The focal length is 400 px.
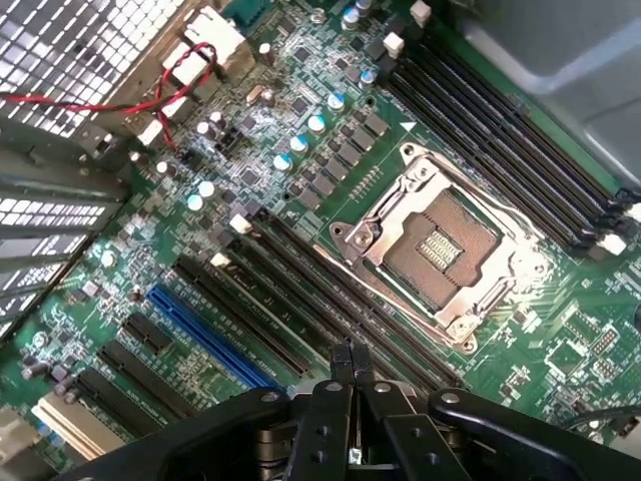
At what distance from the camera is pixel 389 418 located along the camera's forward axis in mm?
91

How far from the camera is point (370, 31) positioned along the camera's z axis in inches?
8.04

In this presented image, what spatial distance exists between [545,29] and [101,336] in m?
0.262

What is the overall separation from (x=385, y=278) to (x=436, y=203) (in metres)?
0.047

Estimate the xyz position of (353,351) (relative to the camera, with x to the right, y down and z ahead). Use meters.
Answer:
(0.012, 0.039, 0.145)

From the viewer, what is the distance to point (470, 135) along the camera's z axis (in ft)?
0.670

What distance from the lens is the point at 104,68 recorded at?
157mm

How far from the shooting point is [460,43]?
20.4 cm

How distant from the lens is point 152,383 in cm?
20.9

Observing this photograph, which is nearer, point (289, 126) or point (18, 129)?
point (18, 129)

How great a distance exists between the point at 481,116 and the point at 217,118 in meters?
0.133

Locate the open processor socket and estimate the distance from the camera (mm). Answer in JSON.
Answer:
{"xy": [441, 246], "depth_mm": 208}

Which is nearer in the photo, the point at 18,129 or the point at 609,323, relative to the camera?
the point at 18,129

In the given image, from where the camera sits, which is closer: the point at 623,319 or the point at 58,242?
the point at 58,242

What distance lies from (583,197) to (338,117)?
134 mm

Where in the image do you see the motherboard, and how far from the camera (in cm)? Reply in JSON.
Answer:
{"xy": [301, 150], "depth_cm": 20.0}

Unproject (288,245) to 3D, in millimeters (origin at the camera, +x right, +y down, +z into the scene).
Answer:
(-16, 0, 208)

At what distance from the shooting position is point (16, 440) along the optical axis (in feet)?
0.656

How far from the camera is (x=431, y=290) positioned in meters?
0.207
